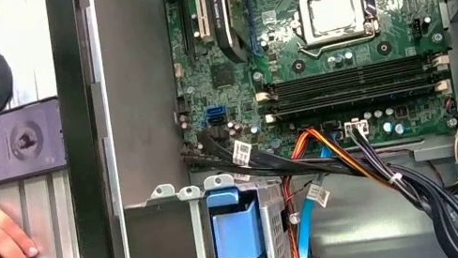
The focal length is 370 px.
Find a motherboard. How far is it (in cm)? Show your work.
Position in the image: (297, 34)
Edges: (172, 54), (442, 23)
Size in pixels = sqrt((442 - 172)^2 + (54 - 23)^2) = 272 px
Actual size ≈ 24.3 cm
Distance = focal length * actual size / size in pixels = 370 * 24.3 / 272 = 33.1 cm
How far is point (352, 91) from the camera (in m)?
0.317
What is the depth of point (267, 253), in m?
0.209
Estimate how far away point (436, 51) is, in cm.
30.8
